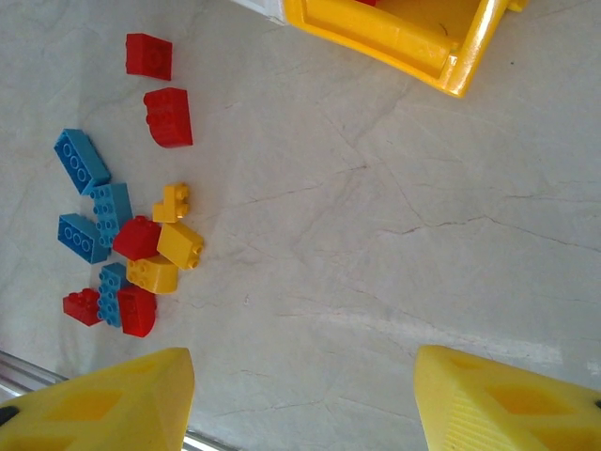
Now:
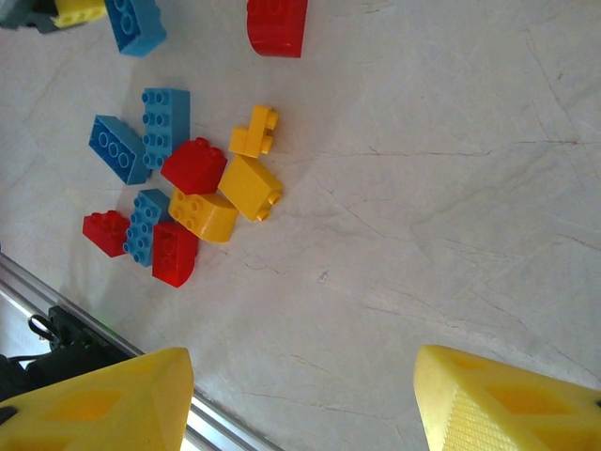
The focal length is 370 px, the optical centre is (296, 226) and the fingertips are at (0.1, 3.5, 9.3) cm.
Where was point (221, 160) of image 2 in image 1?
[156, 229]
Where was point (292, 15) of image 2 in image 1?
[179, 118]
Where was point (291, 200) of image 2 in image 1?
[211, 247]
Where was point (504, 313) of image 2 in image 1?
[364, 294]
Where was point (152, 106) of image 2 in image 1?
[99, 200]
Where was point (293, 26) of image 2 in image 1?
[182, 125]
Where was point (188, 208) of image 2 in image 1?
[138, 271]
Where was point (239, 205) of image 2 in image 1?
[174, 259]
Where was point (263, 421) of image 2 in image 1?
[235, 436]
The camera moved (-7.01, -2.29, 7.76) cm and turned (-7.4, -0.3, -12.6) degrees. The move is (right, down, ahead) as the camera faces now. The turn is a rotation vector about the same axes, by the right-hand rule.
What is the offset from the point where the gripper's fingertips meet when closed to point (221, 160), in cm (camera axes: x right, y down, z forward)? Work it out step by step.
Same point in image 1: (156, 229)
Lens distortion: small
Without the rotation = (156, 229) rotated by (7.4, 0.3, 12.6) degrees = (164, 151)
Disparity in x = 164 - 221 = -57 px
Pixels from centre = 164 - 296 = -132 px
Depth = (focal length × move right - pixels from centre × move ahead) / disparity = (370 × (-7.01) - (-132) × 7.76) / (-57) = (-2593.7 - (-1024.32)) / (-57) = -1569.38 / (-57) = 27.5 cm
Right of the camera = (x - centre x) × depth / focal length = (221 - 296) × 27.5 / 370 = -5.6 cm
Down from the camera = (y - centre y) × depth / focal length = (160 - 226) × 27.5 / 370 = -4.9 cm
From the fingertips = (right, down, depth) - fingertips = (-5.6, -4.9, 27.5) - (0.1, 3.5, 9.3) = (-5.7, -8.4, 18.2) cm
Between the fingers? no
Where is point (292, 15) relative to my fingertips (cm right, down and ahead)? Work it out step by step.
Same point in image 1: (179, 118)
Lens distortion: small
Without the rotation = (179, 118) rotated by (7.4, 0.3, 12.6) degrees = (208, 40)
Disparity in x = 208 - 292 = -84 px
Pixels from centre = 208 - 296 = -88 px
Depth = (focal length × move right - pixels from centre × move ahead) / disparity = (370 × (-7.01) - (-88) × 7.76) / (-84) = (-2593.7 - (-682.88)) / (-84) = -1910.82 / (-84) = 22.7 cm
Right of the camera ≈ -0.2 cm
Down from the camera ≈ -13.1 cm
From the fingertips = (right, down, depth) - fingertips = (-0.2, -13.1, 22.7) - (0.1, 3.5, 9.3) = (-0.3, -16.6, 13.4) cm
Between the fingers? no
